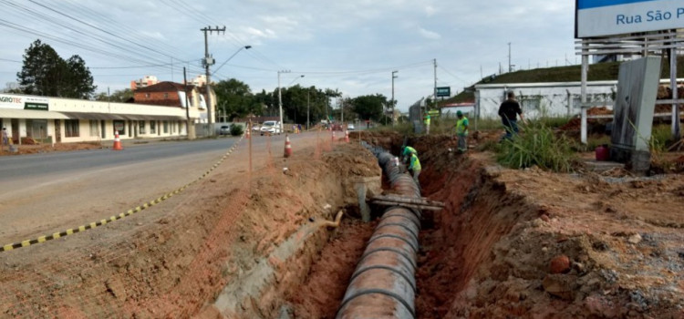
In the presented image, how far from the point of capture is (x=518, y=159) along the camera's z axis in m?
9.21

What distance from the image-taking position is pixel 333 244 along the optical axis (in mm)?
8414

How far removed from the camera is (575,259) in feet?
12.4

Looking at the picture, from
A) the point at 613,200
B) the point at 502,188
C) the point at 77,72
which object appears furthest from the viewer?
the point at 77,72

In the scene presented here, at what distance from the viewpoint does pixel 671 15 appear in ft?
34.5

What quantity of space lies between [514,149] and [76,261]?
26.3ft

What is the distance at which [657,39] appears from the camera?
11.0 m

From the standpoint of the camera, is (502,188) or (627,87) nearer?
(502,188)

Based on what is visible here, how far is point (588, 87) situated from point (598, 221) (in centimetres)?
2751

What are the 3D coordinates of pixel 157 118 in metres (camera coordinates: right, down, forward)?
(-17.20, -3.78, 44.06)

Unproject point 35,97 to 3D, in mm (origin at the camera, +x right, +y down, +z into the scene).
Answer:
(-19260, -3863, 29688)

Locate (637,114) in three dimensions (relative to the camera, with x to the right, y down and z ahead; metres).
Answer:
(5.37, -0.82, 8.59)

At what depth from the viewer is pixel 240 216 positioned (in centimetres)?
584

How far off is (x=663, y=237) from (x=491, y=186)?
3.88 metres

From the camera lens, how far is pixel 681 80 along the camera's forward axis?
16547mm

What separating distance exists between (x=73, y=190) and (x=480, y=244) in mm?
6512

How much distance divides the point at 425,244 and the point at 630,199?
3.55m

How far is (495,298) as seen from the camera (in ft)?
13.9

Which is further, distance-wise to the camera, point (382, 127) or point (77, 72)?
point (77, 72)

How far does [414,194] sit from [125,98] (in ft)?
251

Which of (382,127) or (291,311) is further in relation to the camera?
(382,127)

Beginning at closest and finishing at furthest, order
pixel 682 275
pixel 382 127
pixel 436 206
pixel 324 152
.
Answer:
pixel 682 275, pixel 436 206, pixel 324 152, pixel 382 127

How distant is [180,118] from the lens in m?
48.0
